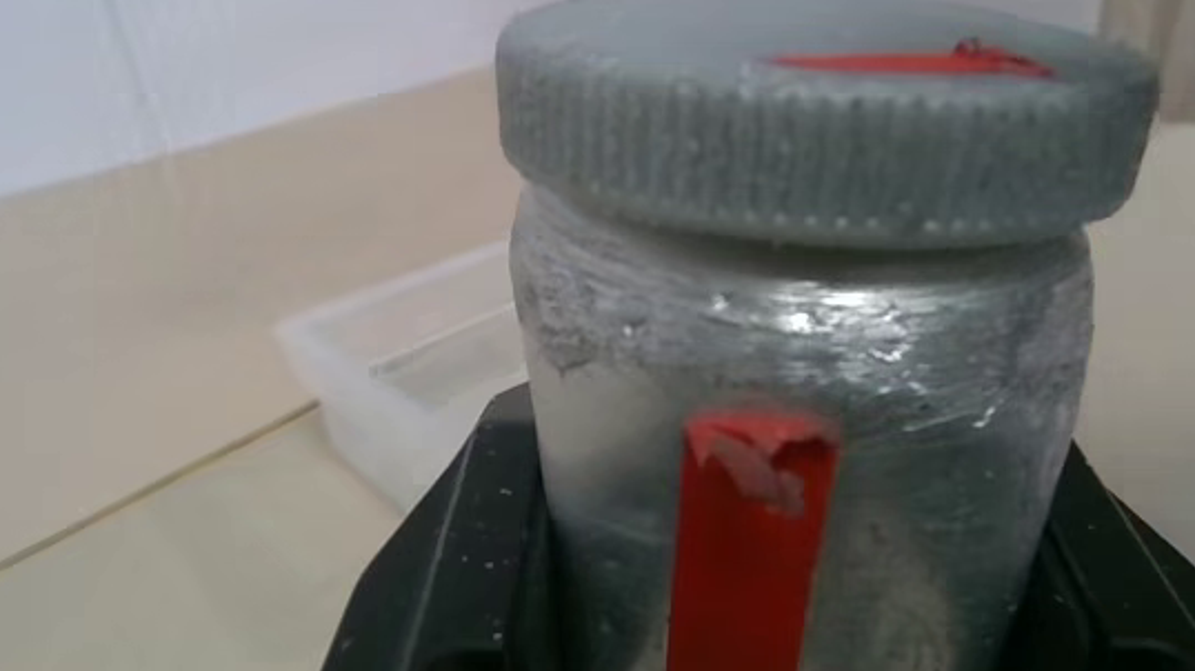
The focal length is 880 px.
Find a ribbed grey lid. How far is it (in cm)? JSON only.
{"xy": [867, 163], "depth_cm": 5.2}
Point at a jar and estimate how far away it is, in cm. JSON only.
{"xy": [811, 203], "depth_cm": 5.2}
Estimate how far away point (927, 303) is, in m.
0.055
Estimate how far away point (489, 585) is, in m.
0.061
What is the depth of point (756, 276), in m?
0.055
